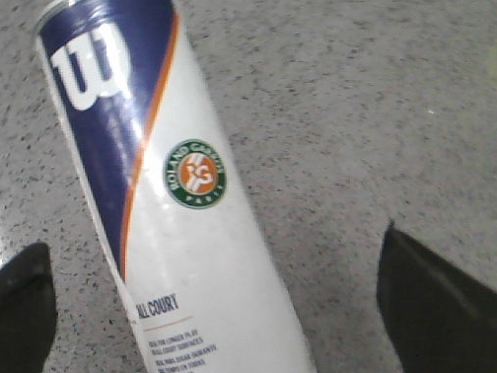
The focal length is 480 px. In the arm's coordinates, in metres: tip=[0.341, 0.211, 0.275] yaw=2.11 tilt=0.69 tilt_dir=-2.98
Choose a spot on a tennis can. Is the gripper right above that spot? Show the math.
Tennis can: at (205, 296)
Where the gripper would land: (160, 275)
Offset right in the image ≈ 0.018 m
Offset up in the image ≈ -0.009 m
Image right, in the arm's axes = (cos(yaw), sin(yaw)) = (cos(2.11), sin(2.11)) = (-0.513, 0.858)
Image up, in the arm's axes = (-sin(yaw), cos(yaw)) = (-0.858, -0.513)
Move = offset right × image right + offset up × image up = 0.018 × (-0.513, 0.858) + (-0.009) × (-0.858, -0.513) = (-0.002, 0.020) m
Target = tip + move = (0.341, 0.211) + (-0.002, 0.020) = (0.339, 0.231) m
Length of the move = √((-0.002)² + 0.020²) = 0.02010 m
Lined up (within 0.02 m)? 0.02010 ≥ 0.02, so no
